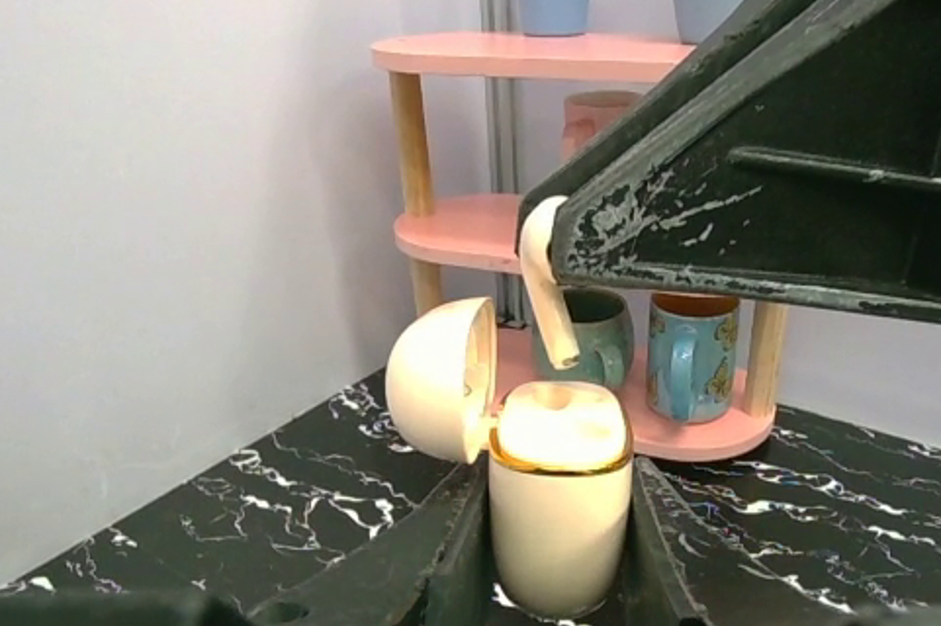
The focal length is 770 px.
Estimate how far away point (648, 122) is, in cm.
14.7
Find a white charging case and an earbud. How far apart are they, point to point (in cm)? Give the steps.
White charging case: pixel (560, 517), depth ≈ 11.0 cm
Earbud: pixel (548, 304), depth ≈ 13.9 cm
Offset across the image ≈ 3.4 cm
Depth offset = 13.9 - 11.0 = 2.9 cm
Distance = √(offset across the image² + depth offset²) = √(3.4² + 2.9²) = 4.5 cm
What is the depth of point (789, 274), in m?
0.143
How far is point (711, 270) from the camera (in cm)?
13.7
